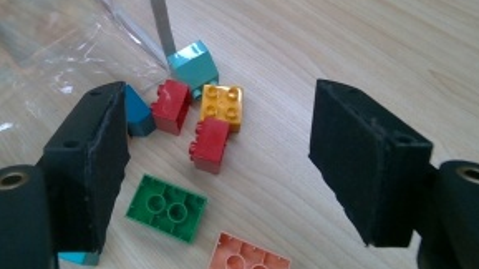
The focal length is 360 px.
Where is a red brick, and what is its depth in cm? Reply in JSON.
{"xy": [209, 141], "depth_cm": 25.3}
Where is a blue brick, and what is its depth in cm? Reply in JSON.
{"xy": [140, 112], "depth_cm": 26.7}
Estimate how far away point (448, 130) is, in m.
0.280
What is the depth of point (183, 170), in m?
0.276
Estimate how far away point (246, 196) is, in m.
0.264
